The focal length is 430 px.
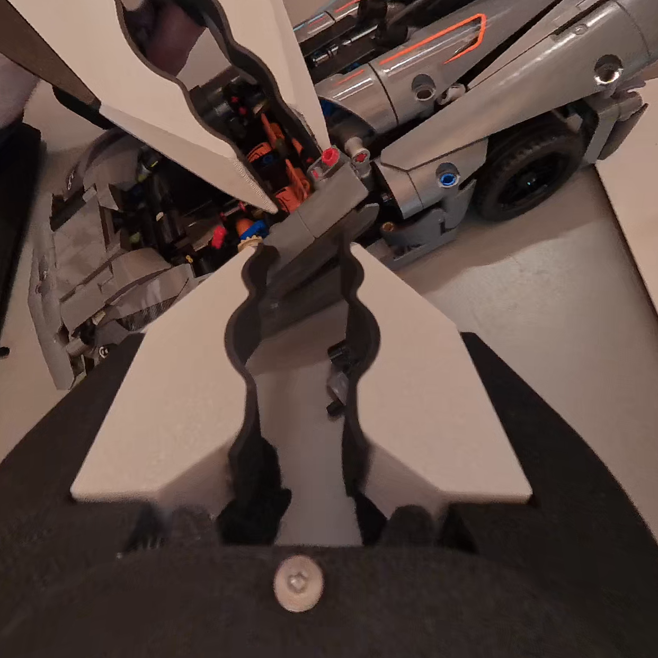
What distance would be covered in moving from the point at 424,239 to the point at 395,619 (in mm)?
147

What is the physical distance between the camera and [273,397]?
193mm

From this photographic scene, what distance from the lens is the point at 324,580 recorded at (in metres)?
0.054

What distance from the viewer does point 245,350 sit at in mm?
105

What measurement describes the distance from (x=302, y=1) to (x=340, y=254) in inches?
9.03

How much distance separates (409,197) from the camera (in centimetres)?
15.2

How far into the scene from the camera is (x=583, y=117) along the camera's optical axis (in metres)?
0.153

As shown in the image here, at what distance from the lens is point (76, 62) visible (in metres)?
0.119

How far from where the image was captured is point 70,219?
19.3cm

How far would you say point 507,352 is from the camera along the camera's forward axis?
0.573 ft

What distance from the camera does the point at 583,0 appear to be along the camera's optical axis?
0.441ft

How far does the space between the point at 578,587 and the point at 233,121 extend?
0.608ft

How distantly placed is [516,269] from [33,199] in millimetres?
311

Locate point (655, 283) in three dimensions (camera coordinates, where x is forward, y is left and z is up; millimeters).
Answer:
(166, -121, 18)

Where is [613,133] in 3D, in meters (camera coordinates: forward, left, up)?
(0.162, -0.107, 0.075)

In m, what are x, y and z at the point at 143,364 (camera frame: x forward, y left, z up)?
(0.084, 0.037, -0.007)

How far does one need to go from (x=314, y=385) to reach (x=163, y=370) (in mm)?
112
